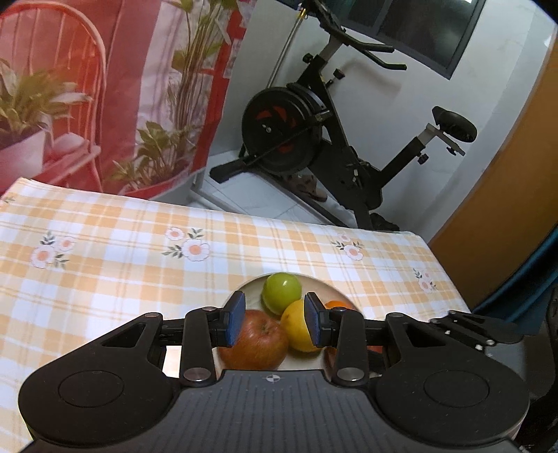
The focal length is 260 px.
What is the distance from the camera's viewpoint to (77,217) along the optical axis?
0.964ft

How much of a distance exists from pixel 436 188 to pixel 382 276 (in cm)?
106.5

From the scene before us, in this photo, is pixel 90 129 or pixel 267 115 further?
pixel 267 115

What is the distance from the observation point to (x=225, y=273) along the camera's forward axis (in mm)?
325

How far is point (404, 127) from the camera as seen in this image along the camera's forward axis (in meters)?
1.139

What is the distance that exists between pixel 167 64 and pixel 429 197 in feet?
4.377

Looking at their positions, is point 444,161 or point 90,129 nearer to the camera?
point 90,129

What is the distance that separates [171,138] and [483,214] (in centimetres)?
100.0

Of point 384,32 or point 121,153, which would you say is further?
point 384,32

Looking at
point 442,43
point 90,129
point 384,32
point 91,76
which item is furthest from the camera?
point 384,32

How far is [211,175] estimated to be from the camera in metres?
1.311

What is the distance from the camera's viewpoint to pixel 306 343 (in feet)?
0.805

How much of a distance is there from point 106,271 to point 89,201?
14.4 centimetres

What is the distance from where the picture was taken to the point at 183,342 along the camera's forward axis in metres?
0.077

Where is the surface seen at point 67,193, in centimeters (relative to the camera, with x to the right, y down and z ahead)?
(-33.2, -6.8, 31.9)

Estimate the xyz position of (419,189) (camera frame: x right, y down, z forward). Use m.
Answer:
(0.789, -0.251, 1.235)

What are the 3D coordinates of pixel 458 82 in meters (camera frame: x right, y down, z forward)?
(0.907, -0.753, 0.866)

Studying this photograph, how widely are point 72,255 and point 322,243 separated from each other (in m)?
0.380

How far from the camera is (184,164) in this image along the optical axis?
2.737 feet

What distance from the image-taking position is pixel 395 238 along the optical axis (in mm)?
540

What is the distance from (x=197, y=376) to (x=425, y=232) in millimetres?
1518

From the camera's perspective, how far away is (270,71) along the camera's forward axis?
1.311 meters

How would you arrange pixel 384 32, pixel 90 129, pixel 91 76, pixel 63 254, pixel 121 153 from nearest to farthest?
pixel 63 254 → pixel 91 76 → pixel 90 129 → pixel 121 153 → pixel 384 32
